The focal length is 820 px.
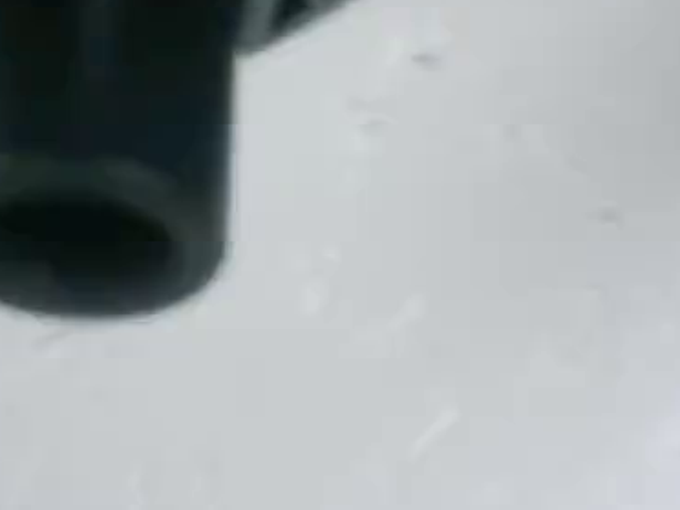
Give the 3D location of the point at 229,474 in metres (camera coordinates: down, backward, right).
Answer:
(0.071, -0.273, -0.036)

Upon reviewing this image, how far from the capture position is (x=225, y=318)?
0.26 m

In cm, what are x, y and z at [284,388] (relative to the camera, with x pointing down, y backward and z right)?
(4.3, -27.0, -1.8)

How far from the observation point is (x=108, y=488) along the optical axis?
10.67 inches

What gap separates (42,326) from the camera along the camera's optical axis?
259 millimetres

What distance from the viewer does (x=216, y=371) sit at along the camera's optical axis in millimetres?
267

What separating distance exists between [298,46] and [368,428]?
125mm

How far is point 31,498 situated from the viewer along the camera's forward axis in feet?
0.88

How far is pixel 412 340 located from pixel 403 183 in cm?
5.1

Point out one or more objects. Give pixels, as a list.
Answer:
- sleeve (85, 127)

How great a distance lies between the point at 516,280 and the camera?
269mm

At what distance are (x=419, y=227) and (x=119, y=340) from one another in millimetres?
102

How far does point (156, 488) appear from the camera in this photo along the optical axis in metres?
0.27

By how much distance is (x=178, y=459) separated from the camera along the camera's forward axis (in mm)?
271
